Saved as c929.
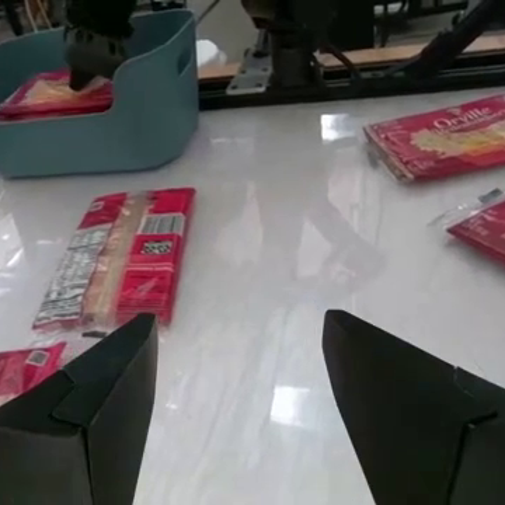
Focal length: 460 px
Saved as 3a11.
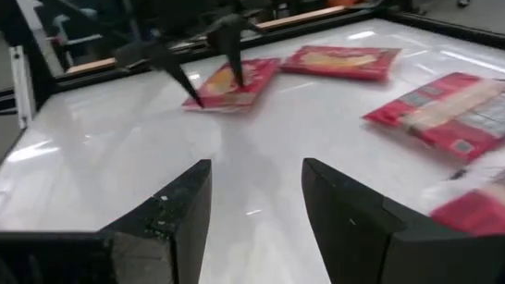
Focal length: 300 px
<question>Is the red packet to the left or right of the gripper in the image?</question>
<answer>Right</answer>
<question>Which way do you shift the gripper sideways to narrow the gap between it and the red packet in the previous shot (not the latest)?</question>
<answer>Left</answer>
